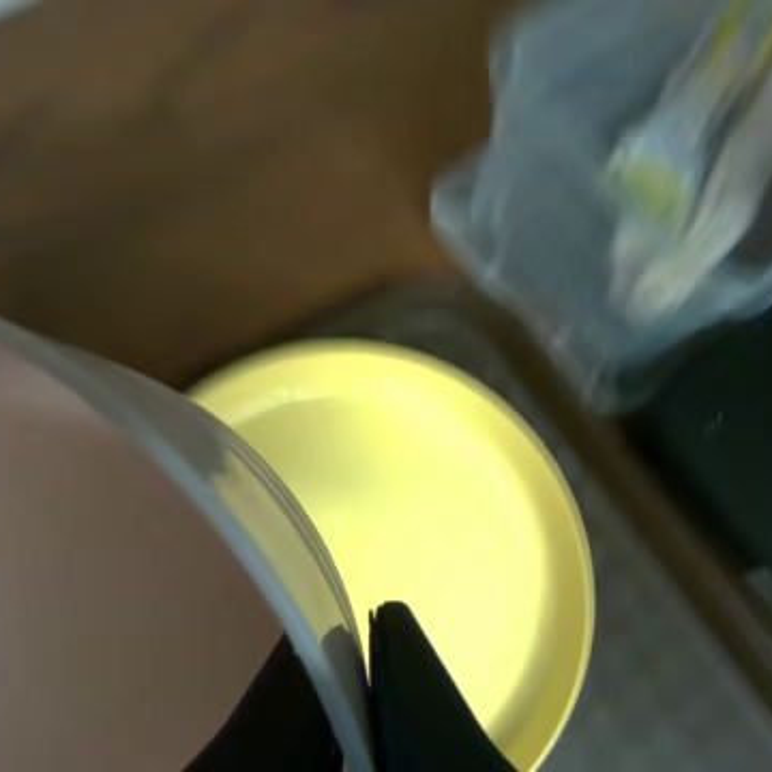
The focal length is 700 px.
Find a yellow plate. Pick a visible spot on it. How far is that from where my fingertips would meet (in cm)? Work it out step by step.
Where the fingertips would meet: at (350, 634), depth: about 9.5 cm
Yellow plate: at (417, 468), depth: about 29.4 cm
Forward = object depth - fingertip depth = 29.4 - 9.5 = 19.9 cm
Right of the fingertips: about 2.6 cm
Down from the fingertips: about 0.1 cm
Straight-line distance = sqrt(forward^2 + right^2 + down^2) = sqrt(19.9^2 + 2.6^2 + 0.1^2) = 20.1 cm
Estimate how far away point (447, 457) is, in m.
0.295
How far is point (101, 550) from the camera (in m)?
0.125
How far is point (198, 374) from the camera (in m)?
0.305
